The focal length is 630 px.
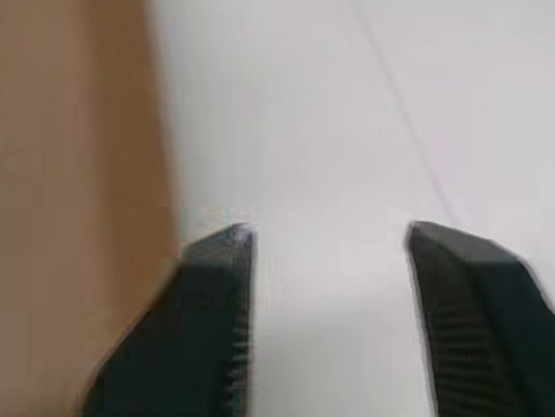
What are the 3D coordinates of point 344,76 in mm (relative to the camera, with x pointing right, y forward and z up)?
(25, 237, 51)

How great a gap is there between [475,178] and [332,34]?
7.9 centimetres

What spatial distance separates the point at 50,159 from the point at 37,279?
0.04 meters

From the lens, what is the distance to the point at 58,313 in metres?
0.16

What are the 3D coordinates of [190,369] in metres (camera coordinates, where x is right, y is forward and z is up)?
(-0.009, 0.064, -0.016)

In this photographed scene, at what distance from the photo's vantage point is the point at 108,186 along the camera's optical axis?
18.0 cm

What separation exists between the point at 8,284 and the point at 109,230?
3.0 cm

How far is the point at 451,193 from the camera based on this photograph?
9.21 inches

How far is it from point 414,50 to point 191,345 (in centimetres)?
21.8

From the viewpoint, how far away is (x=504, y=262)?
0.250 ft

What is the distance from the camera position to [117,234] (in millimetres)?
174

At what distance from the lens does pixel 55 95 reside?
18.7 centimetres

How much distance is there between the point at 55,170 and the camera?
0.584ft

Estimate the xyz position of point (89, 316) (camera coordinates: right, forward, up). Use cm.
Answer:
(-5.0, 16.7, -2.9)

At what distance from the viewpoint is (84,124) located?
0.19 m

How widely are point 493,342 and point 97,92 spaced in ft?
0.51

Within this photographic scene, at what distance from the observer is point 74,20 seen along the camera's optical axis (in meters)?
0.20
